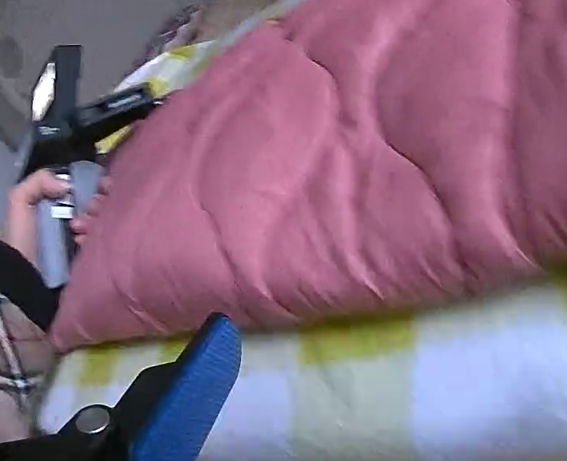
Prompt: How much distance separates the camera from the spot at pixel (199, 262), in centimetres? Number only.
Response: 23.5

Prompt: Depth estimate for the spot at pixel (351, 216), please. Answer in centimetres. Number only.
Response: 19.1

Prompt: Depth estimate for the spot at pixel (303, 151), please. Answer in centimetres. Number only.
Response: 22.4

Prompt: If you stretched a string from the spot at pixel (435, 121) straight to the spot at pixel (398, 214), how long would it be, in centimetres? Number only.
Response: 3.9

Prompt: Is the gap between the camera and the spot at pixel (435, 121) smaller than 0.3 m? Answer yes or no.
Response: yes

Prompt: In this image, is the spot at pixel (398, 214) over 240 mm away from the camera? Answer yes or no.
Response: no

